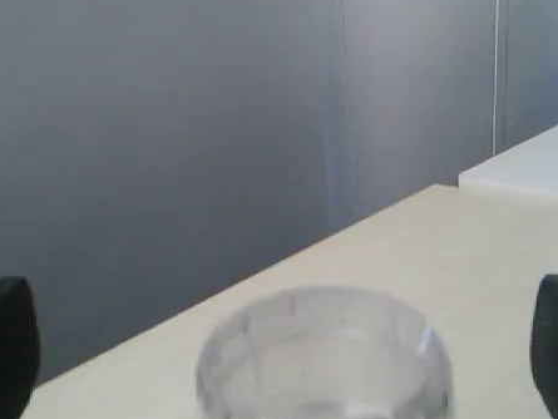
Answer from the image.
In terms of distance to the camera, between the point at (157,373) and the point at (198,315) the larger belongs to the point at (198,315).
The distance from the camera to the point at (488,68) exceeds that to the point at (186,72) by 59.5 cm.
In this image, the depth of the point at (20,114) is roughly 76.4 cm.
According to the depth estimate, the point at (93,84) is 81.8 cm from the camera.
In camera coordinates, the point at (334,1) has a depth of 109.3 cm.
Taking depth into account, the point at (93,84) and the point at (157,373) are 45.0 cm apart.
